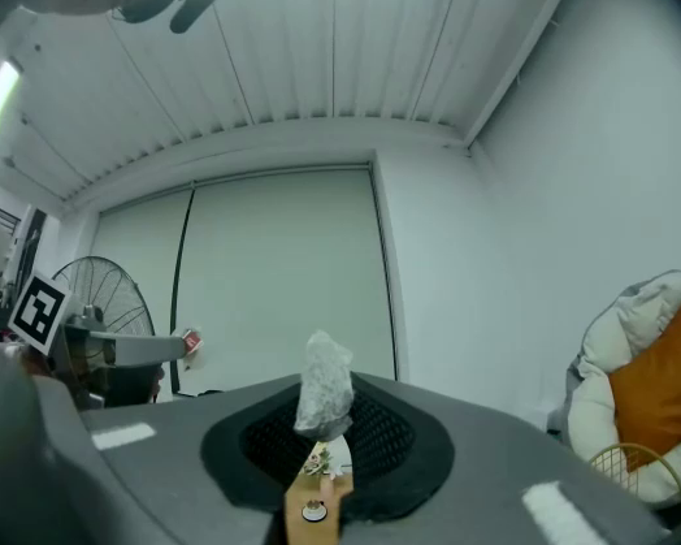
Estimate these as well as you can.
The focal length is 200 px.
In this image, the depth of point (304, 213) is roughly 156.5 centimeters.
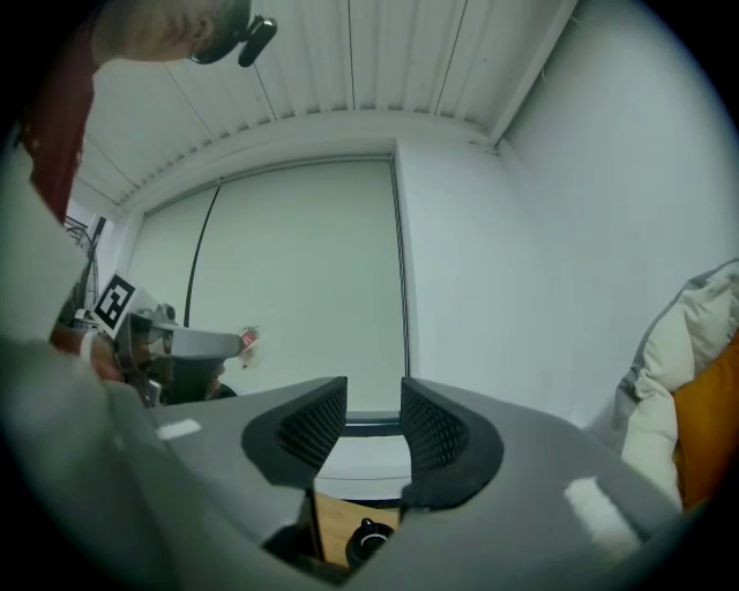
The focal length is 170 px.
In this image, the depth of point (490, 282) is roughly 88.6 centimeters.
